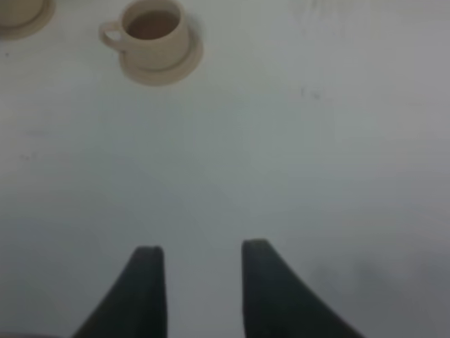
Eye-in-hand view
Operator: Does the cup at <151, 26> stretch wider than 0.04 m?
Robot: yep
Operator: How much distance separates the camera from the cup at <151, 26>? Use meters. Digits only.
Robot: 0.390
